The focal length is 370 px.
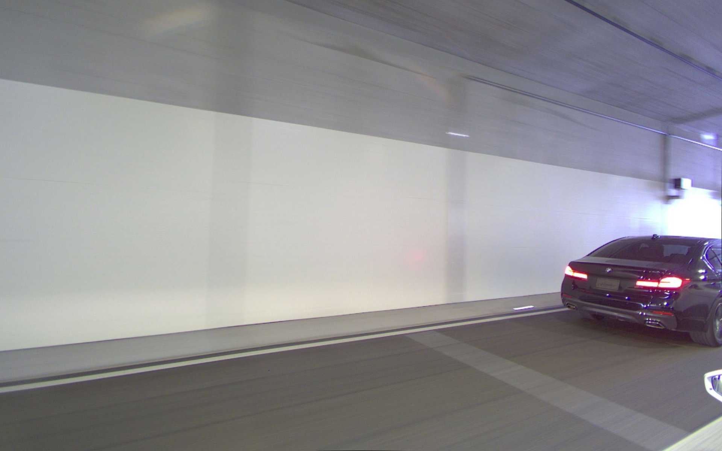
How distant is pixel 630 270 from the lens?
15.2 ft

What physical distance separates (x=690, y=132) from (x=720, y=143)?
8.35 feet

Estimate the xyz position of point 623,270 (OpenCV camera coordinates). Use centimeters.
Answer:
(328, 51, 467)

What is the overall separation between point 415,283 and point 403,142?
2.56 metres

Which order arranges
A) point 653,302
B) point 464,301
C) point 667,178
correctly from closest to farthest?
point 653,302 < point 464,301 < point 667,178

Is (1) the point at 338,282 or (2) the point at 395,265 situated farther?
(2) the point at 395,265

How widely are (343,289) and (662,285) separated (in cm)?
436

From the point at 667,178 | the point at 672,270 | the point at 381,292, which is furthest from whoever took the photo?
the point at 667,178

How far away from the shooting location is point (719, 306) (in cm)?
684

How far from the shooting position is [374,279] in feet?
21.6

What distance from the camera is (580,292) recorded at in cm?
495

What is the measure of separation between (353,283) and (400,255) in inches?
43.4

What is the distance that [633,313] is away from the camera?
14.3 feet

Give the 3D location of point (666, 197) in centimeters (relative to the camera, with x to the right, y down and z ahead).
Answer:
(983, -95, 1203)

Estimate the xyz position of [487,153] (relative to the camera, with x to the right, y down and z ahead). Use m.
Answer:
(2.70, -1.57, 8.03)

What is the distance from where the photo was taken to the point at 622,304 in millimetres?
4546

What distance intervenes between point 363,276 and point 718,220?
15.5 m

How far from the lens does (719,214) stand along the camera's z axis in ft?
46.3

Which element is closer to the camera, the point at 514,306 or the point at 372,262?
the point at 372,262

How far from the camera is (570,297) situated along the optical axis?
5039 mm

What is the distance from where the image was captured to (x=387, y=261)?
6721mm

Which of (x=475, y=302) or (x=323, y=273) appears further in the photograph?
(x=475, y=302)

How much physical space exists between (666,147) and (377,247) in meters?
11.5
